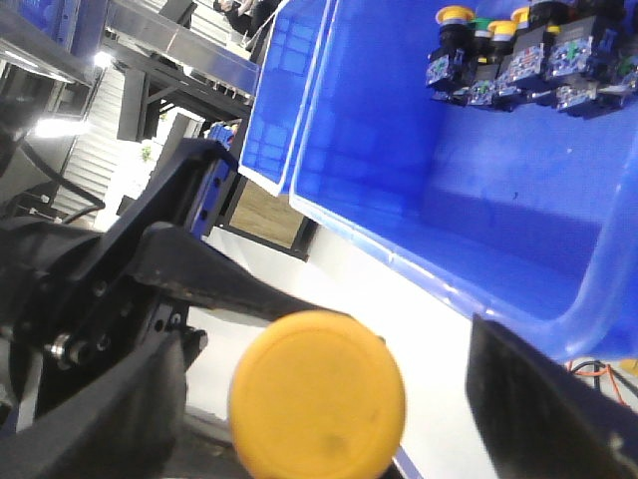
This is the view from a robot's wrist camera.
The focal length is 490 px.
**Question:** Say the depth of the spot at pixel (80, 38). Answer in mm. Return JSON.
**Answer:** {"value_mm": 844}

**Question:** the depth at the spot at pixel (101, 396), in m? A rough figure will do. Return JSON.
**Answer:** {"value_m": 0.08}

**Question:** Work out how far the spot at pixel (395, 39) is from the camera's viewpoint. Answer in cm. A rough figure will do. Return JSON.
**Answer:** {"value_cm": 54}

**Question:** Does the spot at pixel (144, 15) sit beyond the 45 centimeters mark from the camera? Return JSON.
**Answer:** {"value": true}

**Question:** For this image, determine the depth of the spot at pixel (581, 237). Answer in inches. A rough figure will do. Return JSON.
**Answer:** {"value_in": 14}

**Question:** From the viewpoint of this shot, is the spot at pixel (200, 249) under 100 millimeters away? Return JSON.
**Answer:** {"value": false}

